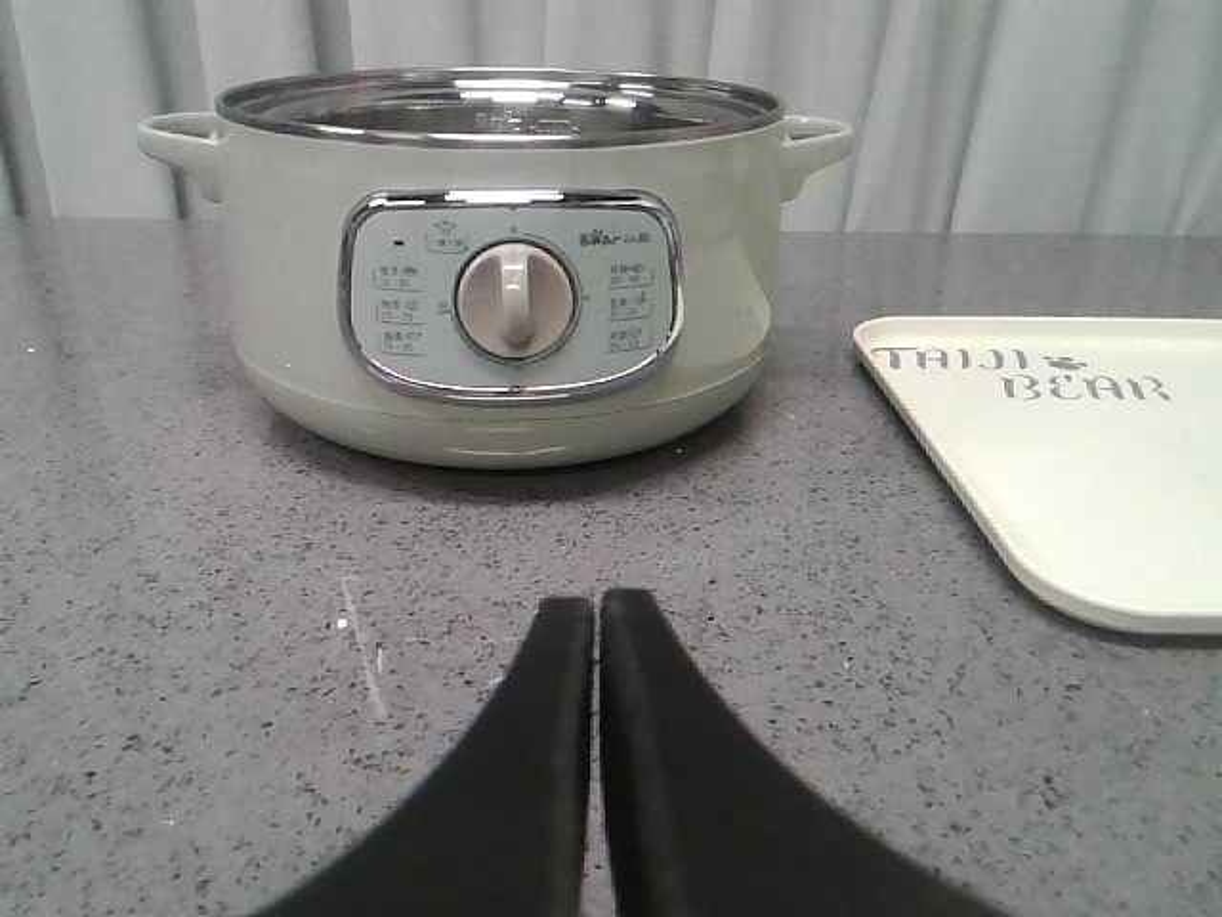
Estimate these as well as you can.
[request] Give me the width of the round dial, please. Answer in a sentence.
[reply] The span of the round dial from edge to edge is 0.039 metres.
[request] From where the camera stands, is the tray or the round dial closer? Answer in a sentence.
[reply] Of the tray and the round dial, the camera is closer to the round dial.
